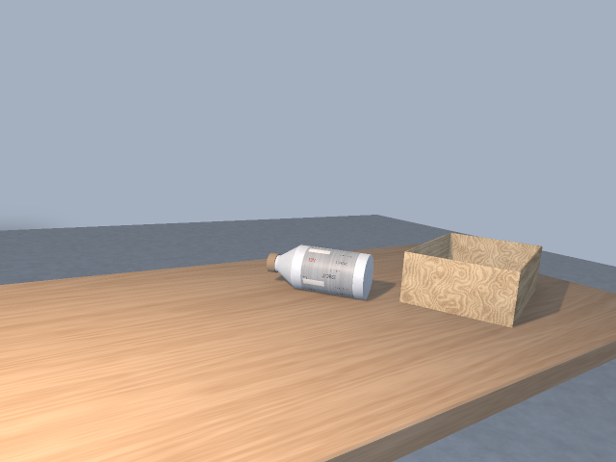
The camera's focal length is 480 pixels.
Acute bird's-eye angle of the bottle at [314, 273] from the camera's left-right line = 20°
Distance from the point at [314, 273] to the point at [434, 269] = 17.1 centimetres
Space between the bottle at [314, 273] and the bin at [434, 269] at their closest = 4.7 centimetres
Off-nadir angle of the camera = 80°
